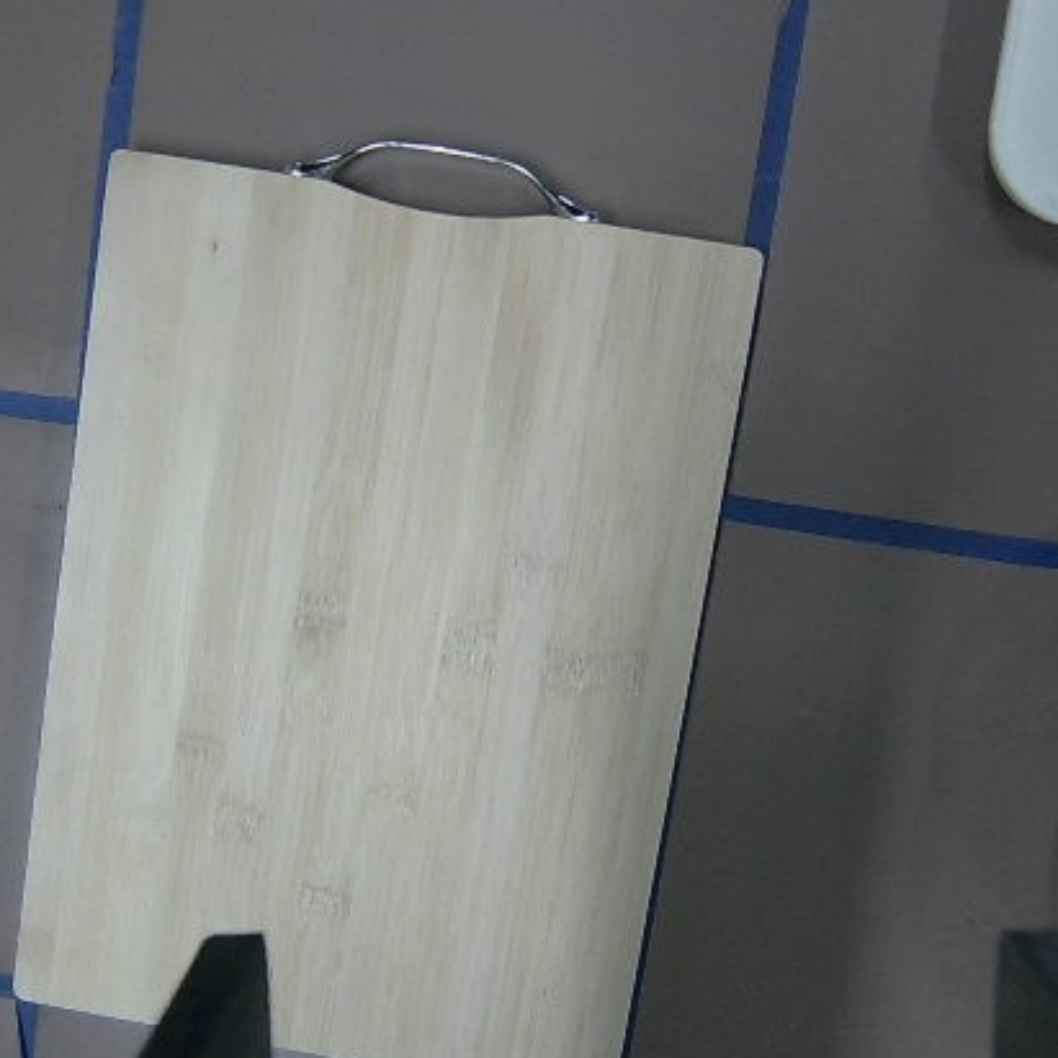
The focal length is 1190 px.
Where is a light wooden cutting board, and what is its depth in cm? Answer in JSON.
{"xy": [397, 611], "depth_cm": 45.5}
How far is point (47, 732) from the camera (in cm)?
46.8
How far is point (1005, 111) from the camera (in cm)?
42.5
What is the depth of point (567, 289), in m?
0.44
